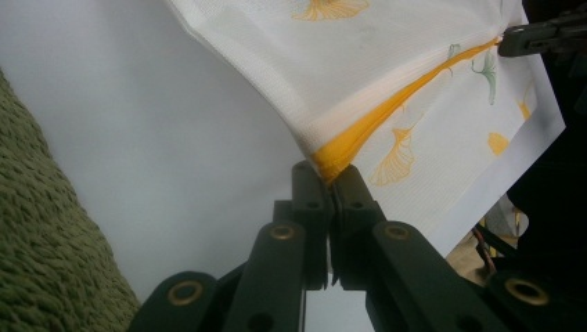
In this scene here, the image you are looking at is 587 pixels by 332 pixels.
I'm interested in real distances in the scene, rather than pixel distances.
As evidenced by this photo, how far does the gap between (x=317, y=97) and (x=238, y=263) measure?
0.11 metres

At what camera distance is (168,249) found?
6.19 inches

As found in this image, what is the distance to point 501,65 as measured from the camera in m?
0.31

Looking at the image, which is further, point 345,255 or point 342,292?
point 342,292

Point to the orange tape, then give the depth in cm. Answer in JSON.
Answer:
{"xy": [332, 166], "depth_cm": 10.6}

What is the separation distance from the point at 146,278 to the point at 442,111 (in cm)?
26.2

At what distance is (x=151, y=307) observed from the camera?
53mm

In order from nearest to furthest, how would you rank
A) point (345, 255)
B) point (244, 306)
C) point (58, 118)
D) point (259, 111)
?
point (244, 306) → point (345, 255) → point (58, 118) → point (259, 111)

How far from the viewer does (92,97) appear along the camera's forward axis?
145 millimetres

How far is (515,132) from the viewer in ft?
1.07

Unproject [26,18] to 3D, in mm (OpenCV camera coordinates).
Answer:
(-123, -68, 138)

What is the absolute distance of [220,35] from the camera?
5.25 inches

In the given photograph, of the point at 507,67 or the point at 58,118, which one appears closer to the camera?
the point at 58,118

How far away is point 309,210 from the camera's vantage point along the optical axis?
8.1cm

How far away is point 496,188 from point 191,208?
0.31m

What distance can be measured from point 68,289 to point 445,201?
0.27 m

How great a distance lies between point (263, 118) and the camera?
19.0 cm

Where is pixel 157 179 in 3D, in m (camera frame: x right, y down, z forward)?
(-0.072, 0.007, 0.157)
